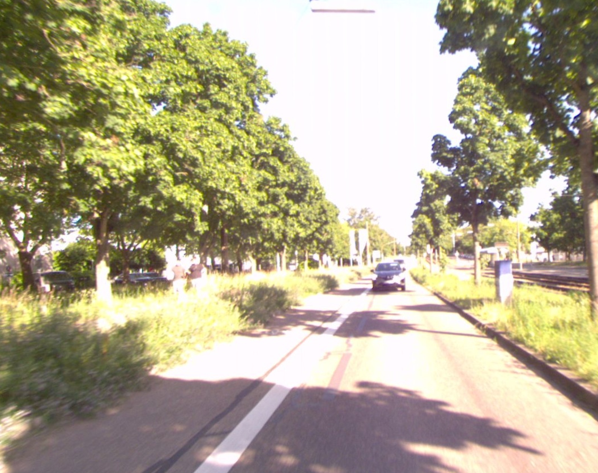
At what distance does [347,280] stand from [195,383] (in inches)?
1190

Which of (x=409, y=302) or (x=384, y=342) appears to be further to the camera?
(x=409, y=302)

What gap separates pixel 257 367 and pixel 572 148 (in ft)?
20.6

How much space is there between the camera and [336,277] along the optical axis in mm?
31639

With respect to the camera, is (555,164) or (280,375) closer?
(280,375)

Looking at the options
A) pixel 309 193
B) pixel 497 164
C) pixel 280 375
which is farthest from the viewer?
pixel 309 193

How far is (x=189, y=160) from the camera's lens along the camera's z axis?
18.4 metres

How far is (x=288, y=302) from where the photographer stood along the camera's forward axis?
17187 millimetres

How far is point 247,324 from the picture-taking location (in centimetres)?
1275

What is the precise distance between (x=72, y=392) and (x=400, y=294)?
63.7 feet

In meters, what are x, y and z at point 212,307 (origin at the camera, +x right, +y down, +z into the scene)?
(-1.80, 1.59, 11.88)

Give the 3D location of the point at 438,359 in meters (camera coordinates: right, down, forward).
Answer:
(2.39, 2.07, 8.31)

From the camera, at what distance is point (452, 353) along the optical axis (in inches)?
349

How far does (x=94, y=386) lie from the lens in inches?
249

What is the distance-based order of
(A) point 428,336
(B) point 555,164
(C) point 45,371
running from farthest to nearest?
(A) point 428,336
(B) point 555,164
(C) point 45,371

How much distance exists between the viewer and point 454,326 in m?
12.2

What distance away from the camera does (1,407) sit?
5486mm

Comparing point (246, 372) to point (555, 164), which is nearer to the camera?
point (246, 372)

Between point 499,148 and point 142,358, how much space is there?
1500cm

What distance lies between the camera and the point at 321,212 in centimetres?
5575

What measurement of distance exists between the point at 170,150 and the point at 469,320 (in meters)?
10.9

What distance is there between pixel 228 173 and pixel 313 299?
6856mm

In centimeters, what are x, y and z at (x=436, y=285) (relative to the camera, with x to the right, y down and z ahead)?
(750, 260, 2655)
